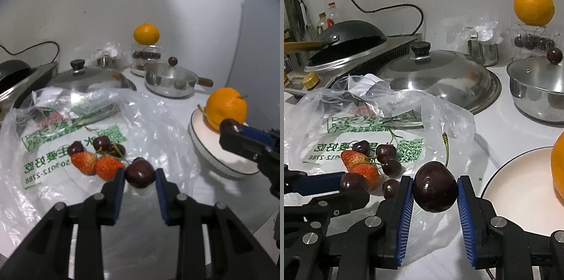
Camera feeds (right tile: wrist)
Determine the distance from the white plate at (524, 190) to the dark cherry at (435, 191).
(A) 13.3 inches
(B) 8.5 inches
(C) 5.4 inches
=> (C) 5.4 inches
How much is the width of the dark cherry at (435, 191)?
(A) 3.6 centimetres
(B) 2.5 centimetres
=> (B) 2.5 centimetres
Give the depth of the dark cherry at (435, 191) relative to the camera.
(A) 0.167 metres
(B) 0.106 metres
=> (B) 0.106 metres
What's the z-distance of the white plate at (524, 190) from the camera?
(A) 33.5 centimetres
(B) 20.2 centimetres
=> (B) 20.2 centimetres
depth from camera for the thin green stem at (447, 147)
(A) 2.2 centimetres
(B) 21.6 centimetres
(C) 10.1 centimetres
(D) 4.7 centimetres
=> (B) 21.6 centimetres
